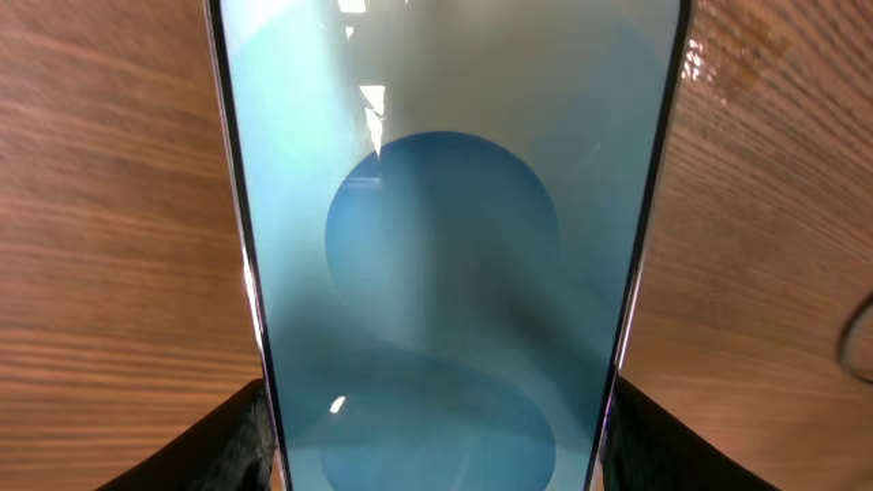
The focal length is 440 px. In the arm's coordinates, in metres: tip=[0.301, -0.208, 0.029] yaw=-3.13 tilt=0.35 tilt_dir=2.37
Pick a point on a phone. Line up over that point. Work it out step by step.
Phone: at (446, 124)
Spot straight below the gripper: (433, 402)
Offset right in the picture ≈ 0.007 m
Offset up in the picture ≈ 0.056 m
Picture right, in the arm's axes = (cos(yaw), sin(yaw)) = (cos(-3.13), sin(-3.13)) = (-1.000, -0.012)
Picture up, in the arm's axes = (-sin(yaw), cos(yaw)) = (0.012, -1.000)
Move = offset right * picture right + offset up * picture up = 0.007 * (-1.000, -0.012) + 0.056 * (0.012, -1.000) = (-0.006, -0.056) m
New position = tip + move = (0.301, -0.208) + (-0.006, -0.056) = (0.295, -0.264) m
Length of the move = sqrt((-0.006)^2 + (-0.056)^2) = 0.056 m
Lined up before the move (within 0.02 m)? 0.056 >= 0.02, so no
